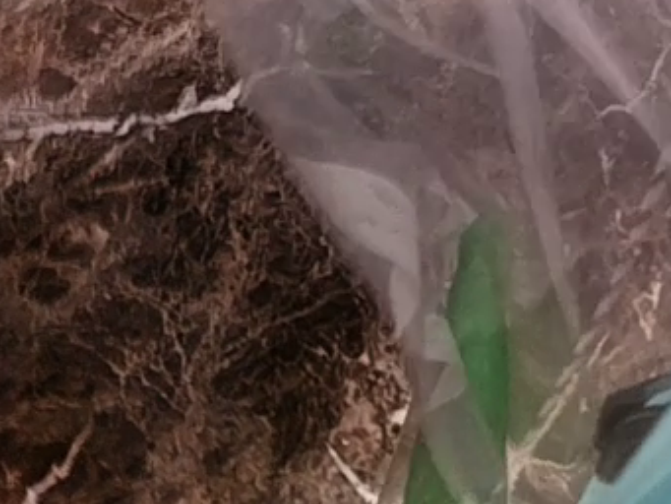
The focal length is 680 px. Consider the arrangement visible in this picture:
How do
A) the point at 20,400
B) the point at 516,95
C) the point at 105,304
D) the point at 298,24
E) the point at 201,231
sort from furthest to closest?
the point at 516,95 → the point at 298,24 → the point at 201,231 → the point at 105,304 → the point at 20,400

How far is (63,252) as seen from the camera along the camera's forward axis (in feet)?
0.803

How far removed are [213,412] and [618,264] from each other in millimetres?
249

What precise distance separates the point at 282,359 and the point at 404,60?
0.567 ft

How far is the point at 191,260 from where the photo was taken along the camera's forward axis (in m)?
0.268

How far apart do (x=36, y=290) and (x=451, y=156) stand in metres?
0.209

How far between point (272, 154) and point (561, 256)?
165mm

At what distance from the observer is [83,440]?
0.749 feet

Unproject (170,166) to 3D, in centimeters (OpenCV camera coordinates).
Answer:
(-6.9, -3.5, 27.5)

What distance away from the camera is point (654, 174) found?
420 millimetres

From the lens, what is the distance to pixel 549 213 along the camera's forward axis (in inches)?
14.04

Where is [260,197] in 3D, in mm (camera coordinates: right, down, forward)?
(-32, -23, 290)

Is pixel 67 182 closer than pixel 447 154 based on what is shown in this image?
Yes

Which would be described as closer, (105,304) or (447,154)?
(105,304)

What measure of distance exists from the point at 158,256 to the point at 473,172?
0.167m

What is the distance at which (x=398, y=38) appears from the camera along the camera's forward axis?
35.1 centimetres

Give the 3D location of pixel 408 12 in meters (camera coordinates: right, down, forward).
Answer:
(0.039, -0.134, 0.361)

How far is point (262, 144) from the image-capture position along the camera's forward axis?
0.298m

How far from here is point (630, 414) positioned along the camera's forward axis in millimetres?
108

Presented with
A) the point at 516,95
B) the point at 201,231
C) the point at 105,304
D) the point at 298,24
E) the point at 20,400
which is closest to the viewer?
the point at 20,400

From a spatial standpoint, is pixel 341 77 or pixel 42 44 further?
pixel 341 77

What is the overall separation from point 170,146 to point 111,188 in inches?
1.27

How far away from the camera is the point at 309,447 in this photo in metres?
0.266
